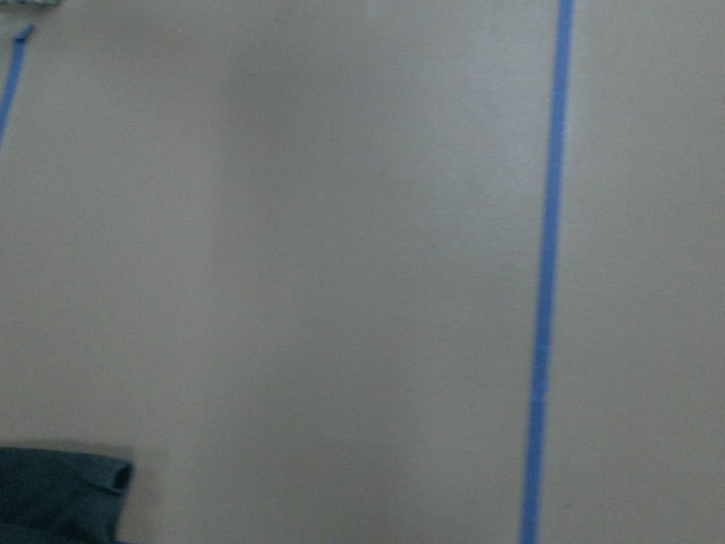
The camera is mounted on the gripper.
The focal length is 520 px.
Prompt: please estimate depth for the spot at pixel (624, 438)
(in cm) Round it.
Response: 31 centimeters

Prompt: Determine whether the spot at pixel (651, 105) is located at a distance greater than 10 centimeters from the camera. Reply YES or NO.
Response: YES

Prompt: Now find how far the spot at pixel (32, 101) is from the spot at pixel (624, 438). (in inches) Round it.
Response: 18 inches

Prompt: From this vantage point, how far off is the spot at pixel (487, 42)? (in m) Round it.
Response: 0.36 meters

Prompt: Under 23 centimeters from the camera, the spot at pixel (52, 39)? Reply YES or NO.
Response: NO

